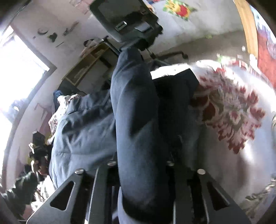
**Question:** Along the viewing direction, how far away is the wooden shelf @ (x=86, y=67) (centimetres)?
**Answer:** 102.7 centimetres.

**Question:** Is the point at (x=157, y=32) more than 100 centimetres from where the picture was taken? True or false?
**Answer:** False.

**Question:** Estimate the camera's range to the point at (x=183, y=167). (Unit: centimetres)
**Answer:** 7.3 centimetres.

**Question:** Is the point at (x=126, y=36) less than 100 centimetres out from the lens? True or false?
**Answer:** True.

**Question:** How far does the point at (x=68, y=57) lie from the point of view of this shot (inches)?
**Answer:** 45.6 inches.

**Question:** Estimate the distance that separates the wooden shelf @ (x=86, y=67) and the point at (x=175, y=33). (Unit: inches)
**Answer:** 52.4 inches.

